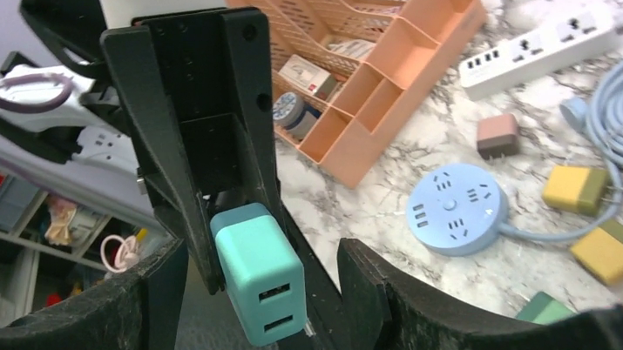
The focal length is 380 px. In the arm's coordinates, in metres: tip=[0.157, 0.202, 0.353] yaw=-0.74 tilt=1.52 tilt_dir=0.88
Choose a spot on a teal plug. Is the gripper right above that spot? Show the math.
Teal plug: at (259, 259)
Where the gripper would land: (264, 243)
Error right in the image ≈ 0.003 m
Error up in the image ≈ -0.011 m
Image right, in the arm's axes = (cos(yaw), sin(yaw)) = (cos(-0.74), sin(-0.74)) = (0.738, -0.674)
Image up, in the arm's axes = (-sin(yaw), cos(yaw)) = (0.674, 0.738)
Move = error right × image right + error up × image up = 0.003 × (0.738, -0.674) + (-0.011) × (0.674, 0.738) = (-0.005, -0.010) m
New position = tip + move = (0.157, 0.202) + (-0.005, -0.010) = (0.152, 0.192) m
Length of the move = √((-0.005)² + (-0.010)²) = 0.011 m
Lined up (within 0.02 m)? 0.011 < 0.02, so yes
